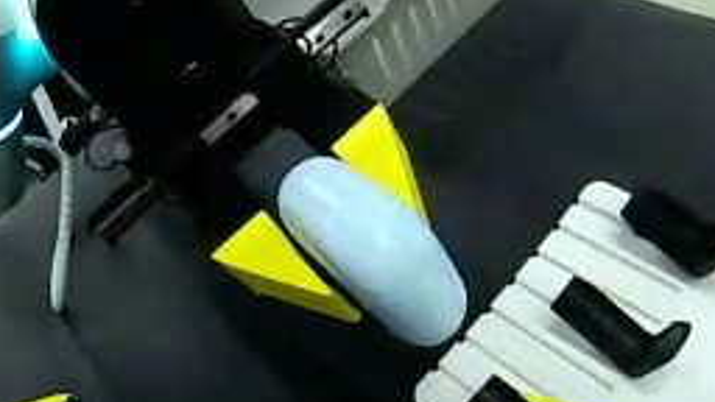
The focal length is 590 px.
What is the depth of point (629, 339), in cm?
22.0
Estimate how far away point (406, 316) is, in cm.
13.6
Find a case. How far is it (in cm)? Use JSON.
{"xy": [378, 244], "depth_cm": 13.2}
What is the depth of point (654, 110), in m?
0.318
